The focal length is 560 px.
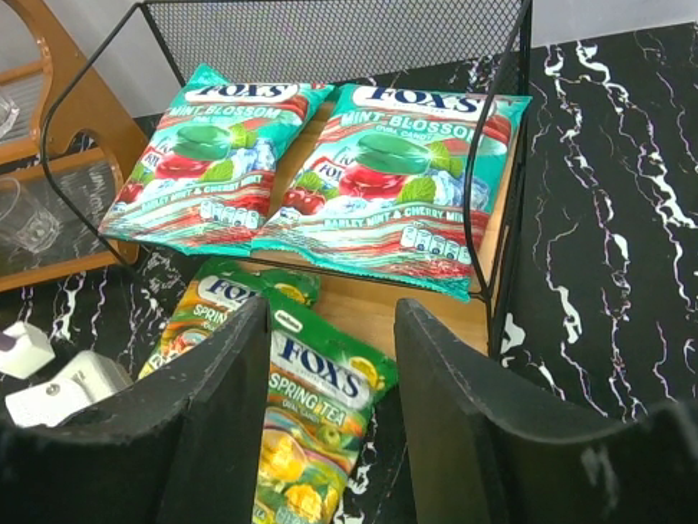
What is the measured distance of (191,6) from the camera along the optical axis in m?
0.414

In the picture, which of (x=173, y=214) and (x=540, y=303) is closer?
(x=173, y=214)

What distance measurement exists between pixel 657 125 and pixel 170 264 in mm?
517

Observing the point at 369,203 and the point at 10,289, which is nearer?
the point at 369,203

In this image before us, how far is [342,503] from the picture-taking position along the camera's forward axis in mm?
438

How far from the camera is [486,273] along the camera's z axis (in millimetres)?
320

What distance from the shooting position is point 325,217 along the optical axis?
334mm

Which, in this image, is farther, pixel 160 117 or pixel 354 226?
pixel 160 117

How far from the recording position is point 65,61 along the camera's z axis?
1.795ft

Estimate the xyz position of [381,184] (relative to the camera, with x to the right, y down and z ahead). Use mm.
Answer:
(19, -46, 332)

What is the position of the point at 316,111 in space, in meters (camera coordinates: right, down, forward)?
(-0.024, -0.111, 0.410)

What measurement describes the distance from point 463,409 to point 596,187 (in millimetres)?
517

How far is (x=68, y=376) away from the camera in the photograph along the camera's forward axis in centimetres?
24.8

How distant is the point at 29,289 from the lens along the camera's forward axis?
623 mm

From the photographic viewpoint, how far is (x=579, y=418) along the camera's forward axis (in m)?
0.071

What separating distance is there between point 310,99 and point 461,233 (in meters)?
0.152

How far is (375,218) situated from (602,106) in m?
0.383

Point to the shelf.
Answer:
(454, 317)
